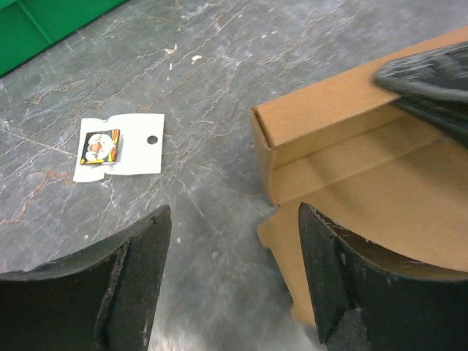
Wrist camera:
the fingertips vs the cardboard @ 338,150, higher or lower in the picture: lower
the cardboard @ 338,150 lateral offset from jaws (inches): right by 3
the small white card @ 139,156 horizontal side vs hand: left
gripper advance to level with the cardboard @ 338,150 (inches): 3
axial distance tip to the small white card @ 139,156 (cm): 6
